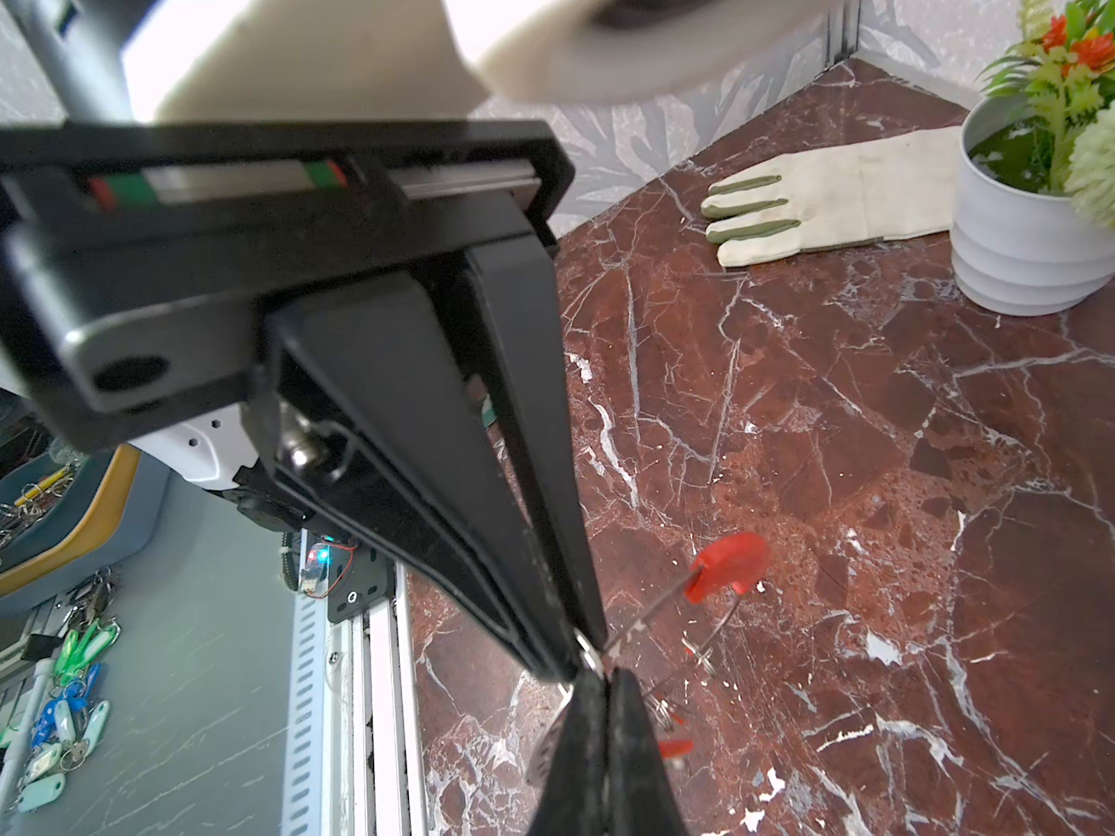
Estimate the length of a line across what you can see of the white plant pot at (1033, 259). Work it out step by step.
True span: about 13.0 cm
Edge pixels: (959, 161), (1090, 293)
Span in pixels = sqrt((1090 - 959)^2 + (293 - 161)^2) = 186 px
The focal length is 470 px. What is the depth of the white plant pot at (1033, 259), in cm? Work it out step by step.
Depth = focal length * true span / span in pixels = 470 * 13.0 / 186 = 32.8 cm
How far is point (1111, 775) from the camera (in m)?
0.24
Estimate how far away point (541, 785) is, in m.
0.33
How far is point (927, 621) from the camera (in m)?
0.30
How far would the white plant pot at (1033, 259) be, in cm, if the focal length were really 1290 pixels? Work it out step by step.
Depth = focal length * true span / span in pixels = 1290 * 13.0 / 186 = 90.2 cm
